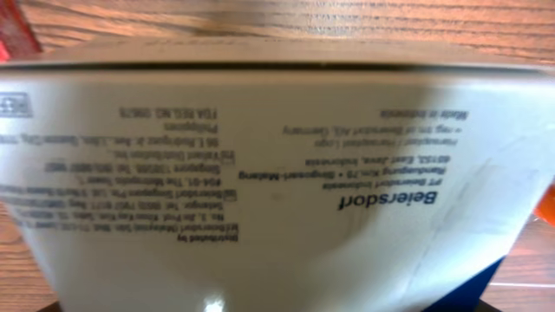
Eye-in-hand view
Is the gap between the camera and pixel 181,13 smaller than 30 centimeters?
Yes
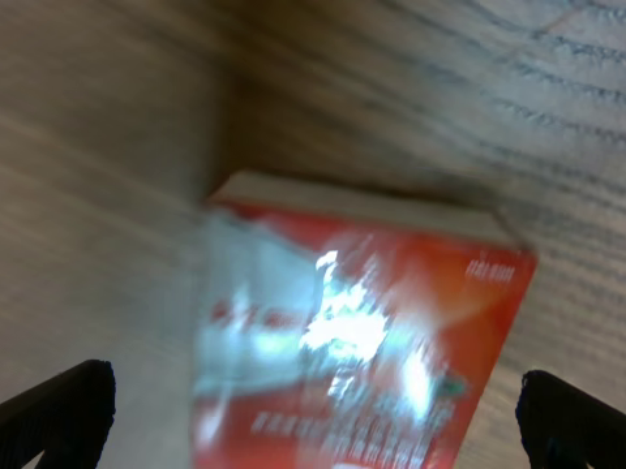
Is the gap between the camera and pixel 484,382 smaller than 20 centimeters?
Yes
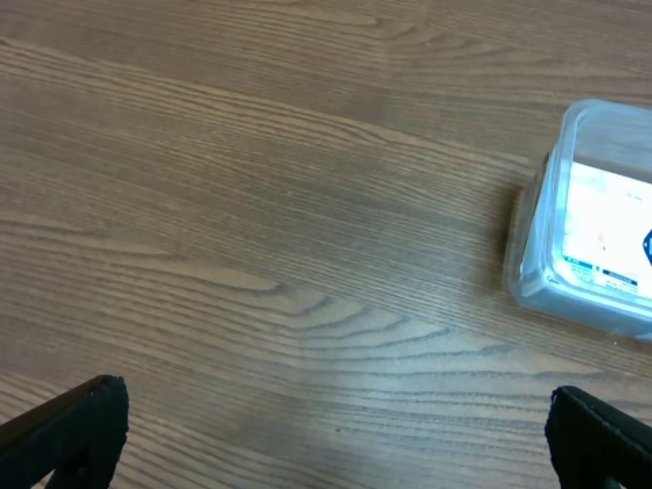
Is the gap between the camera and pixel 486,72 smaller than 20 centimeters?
No
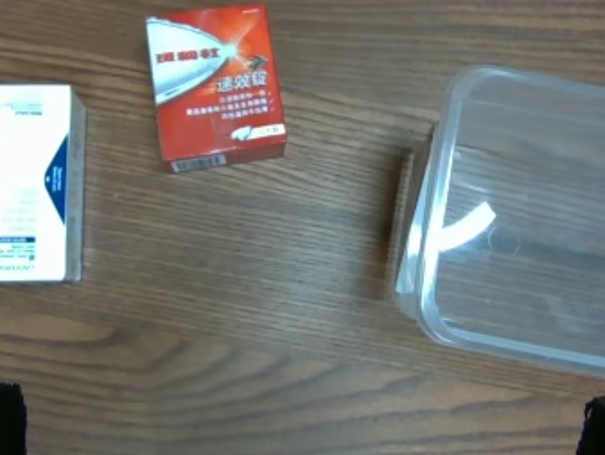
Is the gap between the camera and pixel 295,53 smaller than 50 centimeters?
Yes
